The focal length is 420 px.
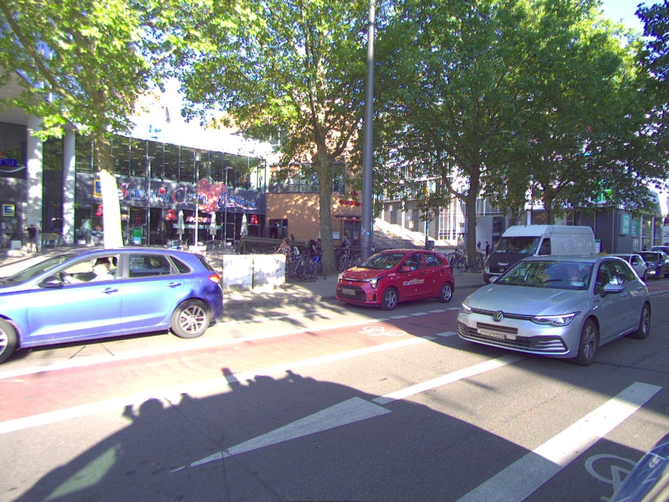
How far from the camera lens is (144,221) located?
126 feet

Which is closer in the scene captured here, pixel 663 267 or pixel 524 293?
pixel 524 293

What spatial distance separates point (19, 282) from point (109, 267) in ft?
3.97

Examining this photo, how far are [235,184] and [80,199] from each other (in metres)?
14.5

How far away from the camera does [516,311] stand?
5586mm

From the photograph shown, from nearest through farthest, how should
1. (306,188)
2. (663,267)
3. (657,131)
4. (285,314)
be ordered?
(285,314), (663,267), (657,131), (306,188)

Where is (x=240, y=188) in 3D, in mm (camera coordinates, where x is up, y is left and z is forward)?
(6455, 10129, 44435)

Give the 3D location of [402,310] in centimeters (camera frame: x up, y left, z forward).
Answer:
(-138, -164, 1007)

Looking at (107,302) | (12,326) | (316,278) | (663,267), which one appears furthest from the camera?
(663,267)

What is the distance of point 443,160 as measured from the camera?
25042mm

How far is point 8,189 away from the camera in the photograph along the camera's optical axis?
92.3ft

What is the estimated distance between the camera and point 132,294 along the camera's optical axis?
20.3 feet

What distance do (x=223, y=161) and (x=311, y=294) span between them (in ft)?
132

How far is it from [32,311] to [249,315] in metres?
4.18

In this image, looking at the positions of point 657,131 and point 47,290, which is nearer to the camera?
point 47,290

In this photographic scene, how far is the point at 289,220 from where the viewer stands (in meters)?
45.3

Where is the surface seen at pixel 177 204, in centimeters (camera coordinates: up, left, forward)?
(436, 1538, 4030)

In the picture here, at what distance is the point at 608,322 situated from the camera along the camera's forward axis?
6.02 m

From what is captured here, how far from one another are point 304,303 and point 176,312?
14.7 feet

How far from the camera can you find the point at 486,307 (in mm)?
6041

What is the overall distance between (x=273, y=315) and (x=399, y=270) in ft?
11.6

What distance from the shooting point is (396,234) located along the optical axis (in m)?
69.1

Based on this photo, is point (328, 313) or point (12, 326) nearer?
point (12, 326)
